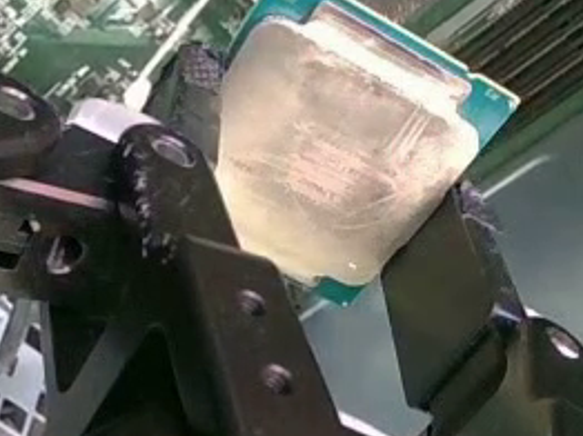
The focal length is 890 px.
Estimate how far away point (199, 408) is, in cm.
7.6
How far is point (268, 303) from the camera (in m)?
0.09
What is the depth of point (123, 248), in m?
0.10
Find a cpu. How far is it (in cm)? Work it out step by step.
Pixel: (346, 152)
Edge pixels: (222, 78), (436, 206)
Apparent size = √((436 - 222)² + (206 - 78)²) = 249 px
True size ≈ 4.2 cm
Distance from the camera = focal length · true size / apparent size = 890 · 4.2 / 249 = 15.0 cm
